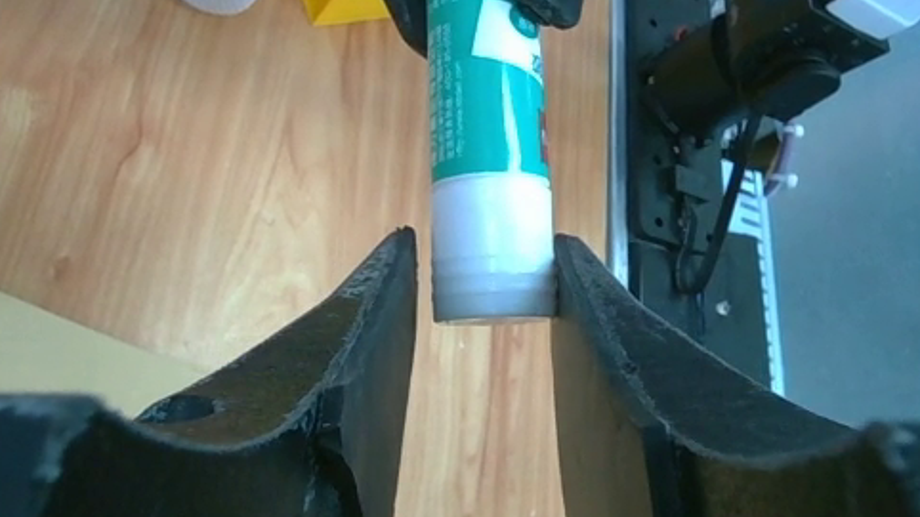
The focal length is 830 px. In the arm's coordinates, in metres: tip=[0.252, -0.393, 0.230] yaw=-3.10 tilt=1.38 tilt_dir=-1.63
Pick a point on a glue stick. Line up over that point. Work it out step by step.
Glue stick: pixel (489, 142)
Going straight down, the gripper lands at: (482, 251)
Gap right in the image ≈ -0.013 m
Gap up in the image ≈ 0.007 m
Image right, in the arm's axes = (cos(yaw), sin(yaw)) = (cos(-3.10), sin(-3.10)) = (-0.999, -0.042)
Image up, in the arm's axes = (-sin(yaw), cos(yaw)) = (0.042, -0.999)
Move = gap right · image right + gap up · image up = -0.013 · (-0.999, -0.042) + 0.007 · (0.042, -0.999) = (0.013, -0.006) m
New position = tip + move = (0.252, -0.393) + (0.013, -0.006) = (0.265, -0.399) m
Length of the move = √(0.013² + (-0.006)²) = 0.014 m
Lined up before moving (within 0.02 m)? 0.014 < 0.02, so yes
